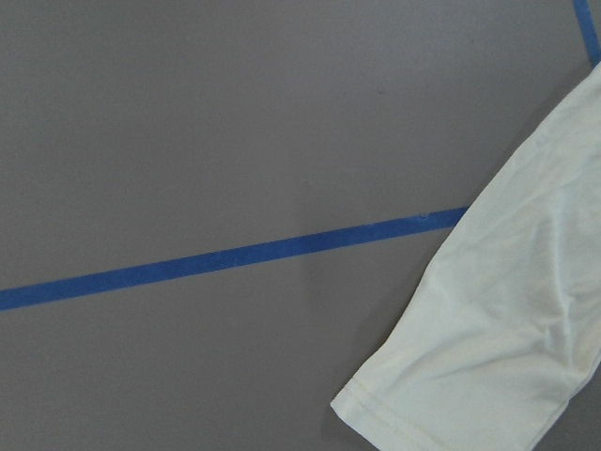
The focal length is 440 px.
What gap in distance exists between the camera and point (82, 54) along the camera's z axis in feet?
0.770

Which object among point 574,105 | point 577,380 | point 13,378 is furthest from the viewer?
point 574,105

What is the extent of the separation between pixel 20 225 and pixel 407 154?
20.7 centimetres

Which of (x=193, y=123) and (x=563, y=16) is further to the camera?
(x=563, y=16)

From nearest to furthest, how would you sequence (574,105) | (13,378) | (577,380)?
(13,378)
(577,380)
(574,105)

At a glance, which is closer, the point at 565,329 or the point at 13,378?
the point at 13,378

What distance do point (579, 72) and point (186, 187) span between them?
9.69 inches

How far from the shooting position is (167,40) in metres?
0.241

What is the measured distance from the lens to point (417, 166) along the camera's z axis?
0.246m

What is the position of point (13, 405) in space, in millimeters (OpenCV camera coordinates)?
(-137, 85, 207)

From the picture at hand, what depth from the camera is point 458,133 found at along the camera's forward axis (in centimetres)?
25.2

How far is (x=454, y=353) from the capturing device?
0.753 ft

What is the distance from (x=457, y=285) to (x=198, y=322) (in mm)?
138

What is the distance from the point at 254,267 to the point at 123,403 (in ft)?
0.300

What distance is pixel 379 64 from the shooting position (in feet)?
0.829

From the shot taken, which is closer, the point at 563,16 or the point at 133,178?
the point at 133,178

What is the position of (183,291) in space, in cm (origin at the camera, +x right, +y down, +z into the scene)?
(-6.0, 3.2, 22.3)

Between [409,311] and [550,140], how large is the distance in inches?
5.21

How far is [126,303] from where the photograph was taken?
219mm

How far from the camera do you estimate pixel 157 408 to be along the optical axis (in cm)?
21.4

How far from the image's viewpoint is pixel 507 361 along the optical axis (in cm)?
23.2

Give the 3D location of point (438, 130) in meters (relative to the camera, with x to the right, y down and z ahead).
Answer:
(0.079, -0.056, 0.251)

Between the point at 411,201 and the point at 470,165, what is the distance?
0.041 meters
